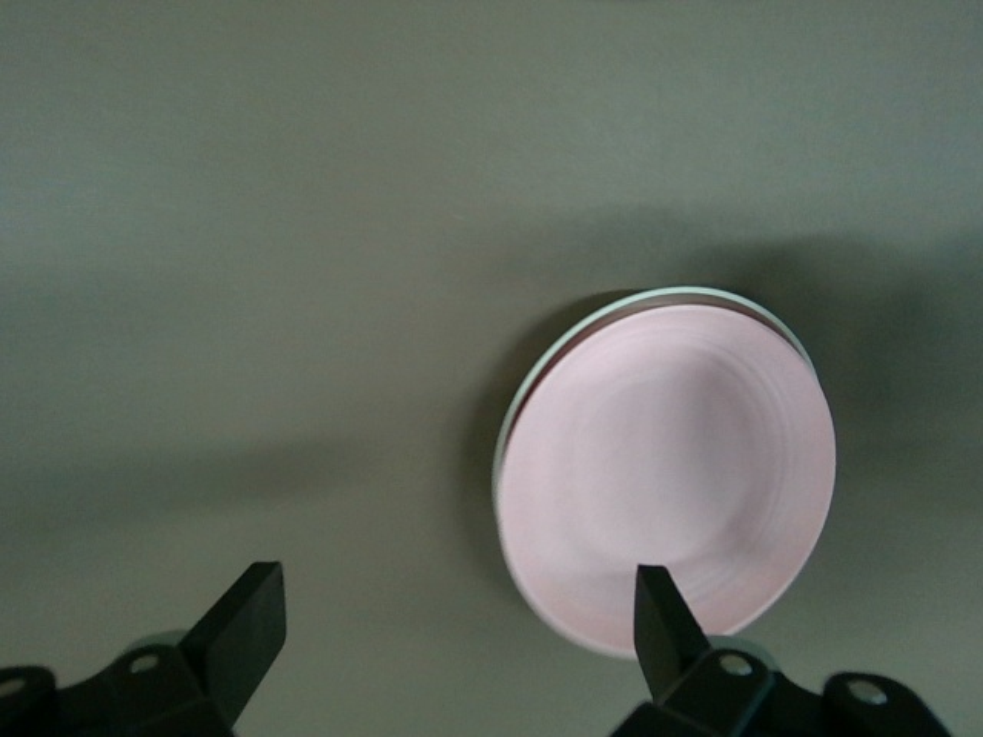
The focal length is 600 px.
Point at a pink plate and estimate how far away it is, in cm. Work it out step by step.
Pixel: (670, 441)
Endpoints: (496, 479), (833, 479)
Apparent size = 833 − 496 = 337 px
Real size ≈ 17.6 cm
Depth = focal length × real size / apparent size = 600 × 17.6 / 337 = 31.3 cm
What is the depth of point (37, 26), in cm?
24.2
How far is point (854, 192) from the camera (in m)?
0.334
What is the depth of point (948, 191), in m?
0.346
